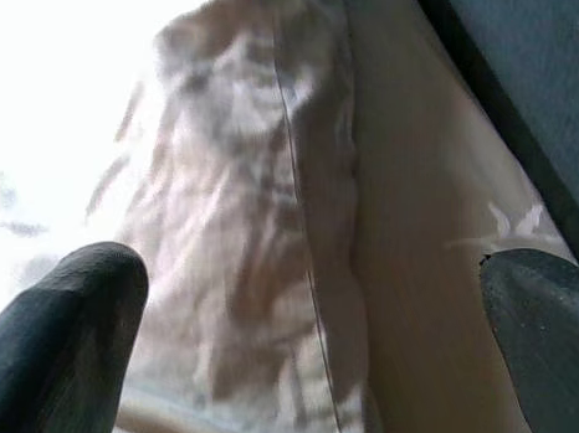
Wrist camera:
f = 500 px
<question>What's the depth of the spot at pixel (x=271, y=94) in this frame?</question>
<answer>20.2 centimeters.</answer>
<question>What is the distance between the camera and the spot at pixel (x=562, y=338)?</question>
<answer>7.2 centimeters.</answer>
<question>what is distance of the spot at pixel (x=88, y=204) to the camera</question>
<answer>18.1 centimeters.</answer>
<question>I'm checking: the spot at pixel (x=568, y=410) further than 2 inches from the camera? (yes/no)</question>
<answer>Yes.</answer>
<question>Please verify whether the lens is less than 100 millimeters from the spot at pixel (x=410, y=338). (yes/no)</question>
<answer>No.</answer>
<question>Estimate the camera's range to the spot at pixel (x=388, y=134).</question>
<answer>30.9 centimeters.</answer>
